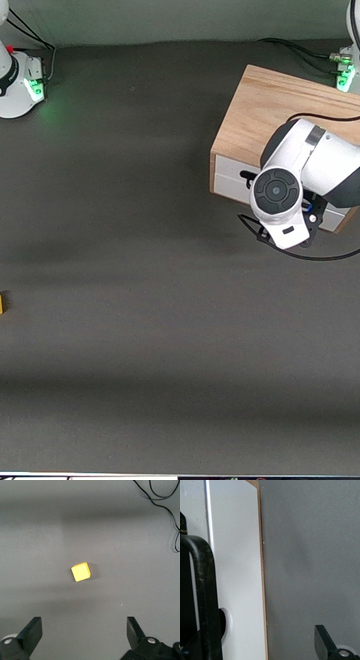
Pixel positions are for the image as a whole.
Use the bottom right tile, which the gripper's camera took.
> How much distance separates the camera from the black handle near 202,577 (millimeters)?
approximately 113 mm
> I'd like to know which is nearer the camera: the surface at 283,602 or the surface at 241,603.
the surface at 241,603
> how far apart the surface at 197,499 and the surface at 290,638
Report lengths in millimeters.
approximately 230 mm
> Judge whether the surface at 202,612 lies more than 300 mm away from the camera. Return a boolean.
false
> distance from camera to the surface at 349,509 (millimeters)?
approximately 219 mm
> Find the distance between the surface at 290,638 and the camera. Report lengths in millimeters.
approximately 276 mm
